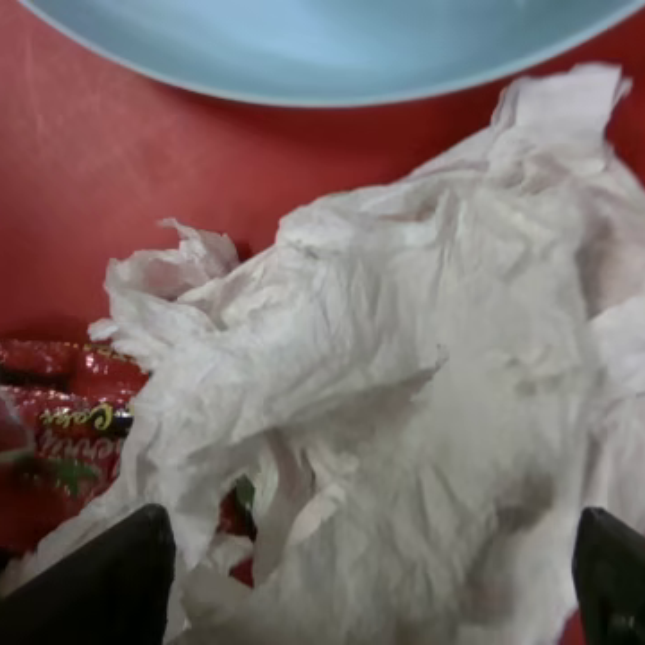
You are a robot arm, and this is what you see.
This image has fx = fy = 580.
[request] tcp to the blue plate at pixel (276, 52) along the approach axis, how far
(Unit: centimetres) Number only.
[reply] 5.9
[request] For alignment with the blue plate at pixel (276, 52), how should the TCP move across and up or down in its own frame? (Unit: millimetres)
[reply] left 20, up 72
